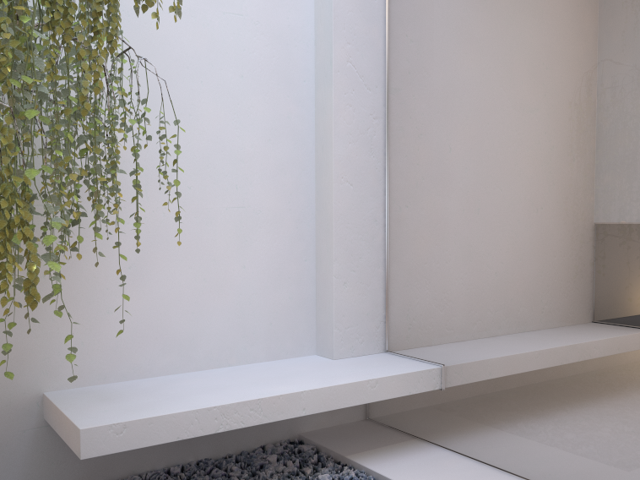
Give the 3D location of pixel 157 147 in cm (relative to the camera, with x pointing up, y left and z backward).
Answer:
(39, 67, -337)

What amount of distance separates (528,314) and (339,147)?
4.34 ft

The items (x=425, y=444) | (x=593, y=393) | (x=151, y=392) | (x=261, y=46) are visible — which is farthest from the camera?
(x=261, y=46)

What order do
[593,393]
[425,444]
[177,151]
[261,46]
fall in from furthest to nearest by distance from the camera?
[261,46]
[425,444]
[177,151]
[593,393]

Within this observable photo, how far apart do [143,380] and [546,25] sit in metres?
2.21

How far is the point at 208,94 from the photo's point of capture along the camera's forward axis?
3468 mm

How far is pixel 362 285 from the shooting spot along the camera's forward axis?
11.9 feet

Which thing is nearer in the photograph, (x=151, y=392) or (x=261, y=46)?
(x=151, y=392)

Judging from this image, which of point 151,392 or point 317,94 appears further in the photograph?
point 317,94

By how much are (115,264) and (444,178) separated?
4.66 feet

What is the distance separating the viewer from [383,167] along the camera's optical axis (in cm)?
365

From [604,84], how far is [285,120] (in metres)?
1.69

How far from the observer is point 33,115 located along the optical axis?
187cm

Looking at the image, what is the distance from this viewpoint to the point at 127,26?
3319 millimetres

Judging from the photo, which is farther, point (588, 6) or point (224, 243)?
point (224, 243)

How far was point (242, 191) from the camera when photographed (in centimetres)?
354

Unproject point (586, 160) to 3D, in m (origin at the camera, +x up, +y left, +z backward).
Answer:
(0.29, -0.93, -2.44)

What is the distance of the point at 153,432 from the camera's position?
8.82 feet

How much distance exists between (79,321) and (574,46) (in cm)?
224

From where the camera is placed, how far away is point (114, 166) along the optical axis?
8.20 feet

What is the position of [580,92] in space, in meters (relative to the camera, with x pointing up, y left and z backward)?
(0.54, -0.91, -2.46)

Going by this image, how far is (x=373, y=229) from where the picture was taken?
3.64m

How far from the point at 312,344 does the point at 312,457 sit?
587mm
